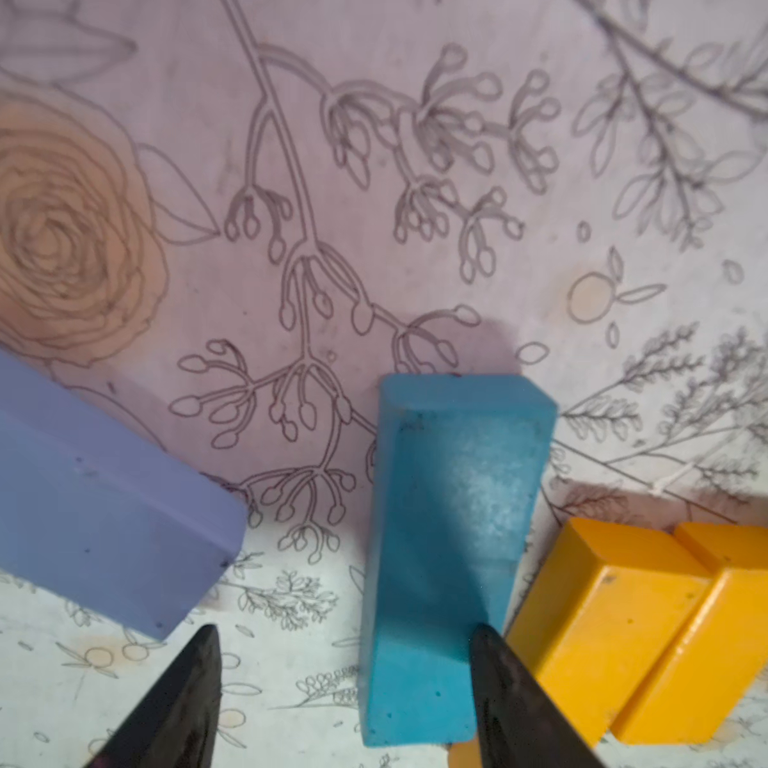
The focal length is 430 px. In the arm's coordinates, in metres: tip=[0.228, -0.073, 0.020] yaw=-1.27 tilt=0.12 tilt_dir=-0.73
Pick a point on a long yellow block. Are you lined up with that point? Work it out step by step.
Long yellow block: pixel (619, 587)
Going straight down, the gripper lands at: (345, 605)
Offset right in the picture ~ 0.056 m
Offset up in the picture ~ 0.015 m
Picture right, in the arm's axes = (cos(yaw), sin(yaw)) = (cos(-1.27), sin(-1.27)) = (0.296, -0.955)
Picture up, in the arm's axes = (-sin(yaw), cos(yaw)) = (0.955, 0.296)
Move = offset right * picture right + offset up * picture up = 0.056 * (0.296, -0.955) + 0.015 * (0.955, 0.296) = (0.031, -0.049) m
Target = tip + move = (0.228, -0.073) + (0.031, -0.049) = (0.259, -0.122) m
Distance to move = sqrt(0.031**2 + (-0.049)**2) = 0.058 m
Lined up (within 0.02 m)? 0.058 >= 0.02, so no
